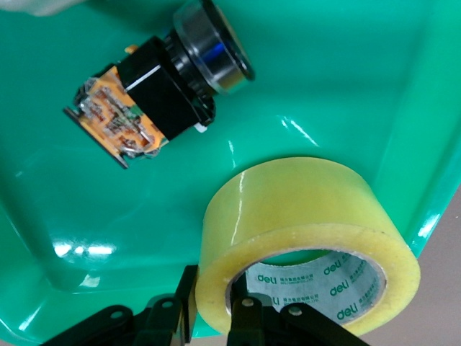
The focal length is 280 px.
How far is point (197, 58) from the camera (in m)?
0.091
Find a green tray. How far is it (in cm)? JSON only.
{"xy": [356, 88], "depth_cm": 12.9}
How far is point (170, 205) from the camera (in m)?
0.160
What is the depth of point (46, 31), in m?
0.104
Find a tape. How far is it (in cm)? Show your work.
Location: (287, 209)
Endpoints: (202, 245), (408, 246)
Span in pixels = sqrt((408 - 202)^2 + (246 - 245)^2) = 206 px
Physical span: about 9.3 cm
Depth = focal length * physical span / span in pixels = 280 * 9.3 / 206 = 12.6 cm
